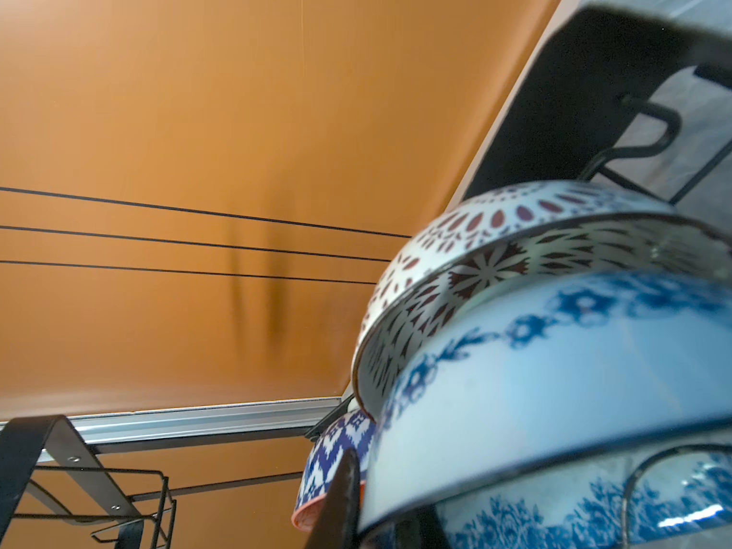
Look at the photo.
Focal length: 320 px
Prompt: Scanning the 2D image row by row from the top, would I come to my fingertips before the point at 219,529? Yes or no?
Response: Yes.

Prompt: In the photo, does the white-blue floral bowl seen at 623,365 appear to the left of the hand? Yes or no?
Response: no

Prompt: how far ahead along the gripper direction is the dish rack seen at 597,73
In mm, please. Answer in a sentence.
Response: The gripper's remaining advance to be level with the dish rack seen at 597,73 is 53 mm.

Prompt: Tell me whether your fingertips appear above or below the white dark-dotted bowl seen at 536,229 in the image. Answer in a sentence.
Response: In the image, the fingertips are below the white dark-dotted bowl seen at 536,229.

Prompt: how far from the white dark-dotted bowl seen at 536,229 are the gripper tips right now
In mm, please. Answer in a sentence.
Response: The white dark-dotted bowl seen at 536,229 lies roughly 74 mm from the fingertips.

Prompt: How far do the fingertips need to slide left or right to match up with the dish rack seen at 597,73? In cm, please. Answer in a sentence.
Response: Lining my fingers up with the dish rack seen at 597,73 takes a sideways move of 7.0 cm to the right.

